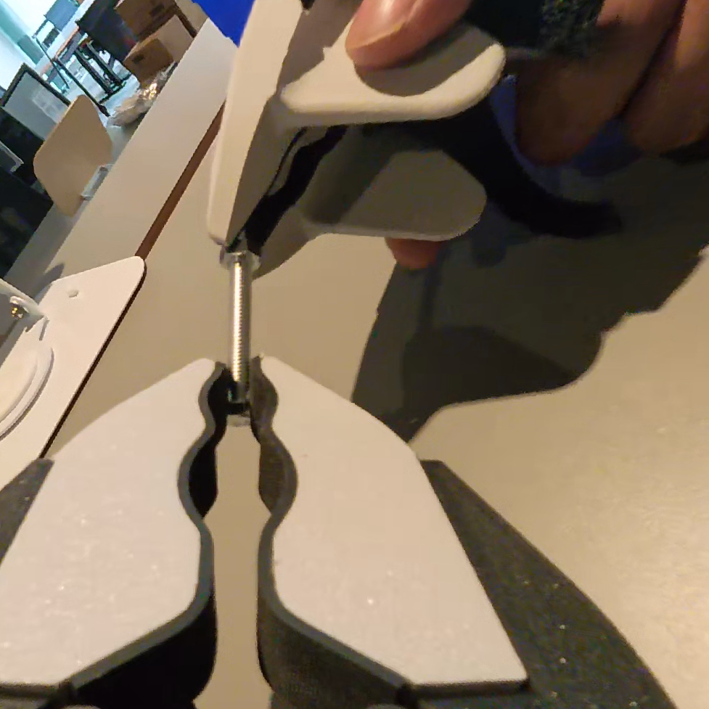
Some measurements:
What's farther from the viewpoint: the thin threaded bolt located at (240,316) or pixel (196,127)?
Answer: pixel (196,127)
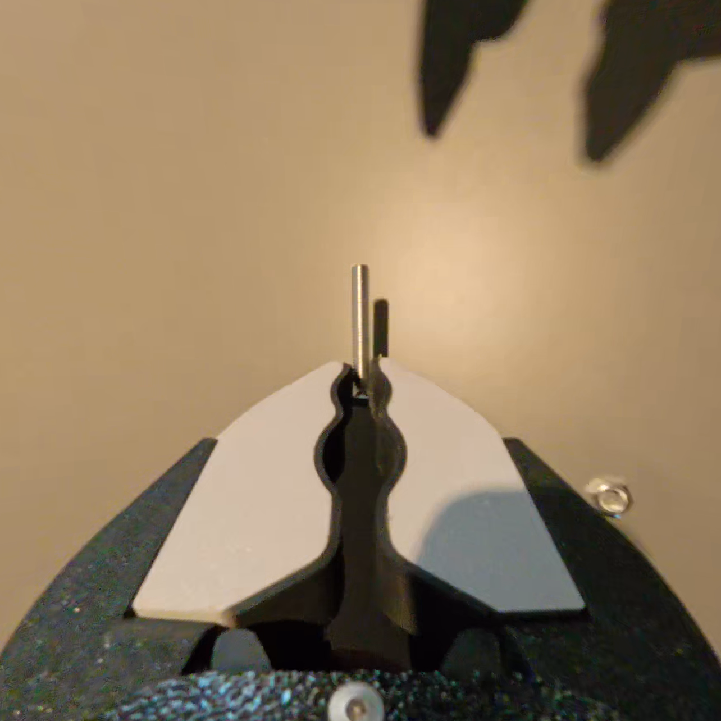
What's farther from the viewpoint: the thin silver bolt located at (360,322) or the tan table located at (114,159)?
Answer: tan table
